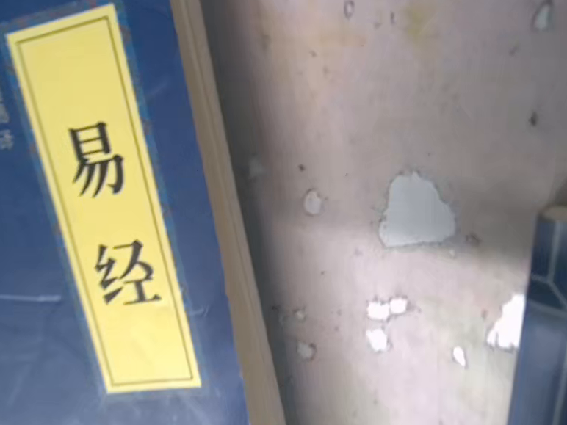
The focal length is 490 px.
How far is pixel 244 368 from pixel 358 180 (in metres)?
0.056

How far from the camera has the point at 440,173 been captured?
11.3 cm

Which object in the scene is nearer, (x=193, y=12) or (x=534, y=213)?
(x=534, y=213)

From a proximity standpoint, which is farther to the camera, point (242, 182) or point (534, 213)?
point (242, 182)

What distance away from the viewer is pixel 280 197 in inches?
5.80

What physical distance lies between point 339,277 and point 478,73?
62 mm

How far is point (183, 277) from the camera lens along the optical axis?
0.426 feet

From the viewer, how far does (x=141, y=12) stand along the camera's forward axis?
0.121 meters

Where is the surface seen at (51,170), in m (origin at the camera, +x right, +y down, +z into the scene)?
(-0.061, -0.010, 0.135)

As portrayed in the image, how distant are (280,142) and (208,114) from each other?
0.073ft

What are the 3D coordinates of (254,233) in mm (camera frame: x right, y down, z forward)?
(-9, 7, 158)

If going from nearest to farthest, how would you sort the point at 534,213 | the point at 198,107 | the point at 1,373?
1. the point at 534,213
2. the point at 198,107
3. the point at 1,373

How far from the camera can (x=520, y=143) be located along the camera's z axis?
0.329ft

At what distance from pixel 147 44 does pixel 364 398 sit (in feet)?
0.354

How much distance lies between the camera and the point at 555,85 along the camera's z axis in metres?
0.094

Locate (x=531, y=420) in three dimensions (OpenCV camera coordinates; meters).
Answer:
(0.054, 0.043, 0.103)

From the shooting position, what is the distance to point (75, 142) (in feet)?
0.431

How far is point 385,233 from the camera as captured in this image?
0.126 metres

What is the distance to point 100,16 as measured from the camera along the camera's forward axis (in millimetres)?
123

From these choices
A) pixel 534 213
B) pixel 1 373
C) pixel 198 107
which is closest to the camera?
pixel 534 213

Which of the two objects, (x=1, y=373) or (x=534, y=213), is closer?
(x=534, y=213)

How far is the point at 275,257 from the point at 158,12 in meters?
0.071

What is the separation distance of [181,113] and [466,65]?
0.214 ft
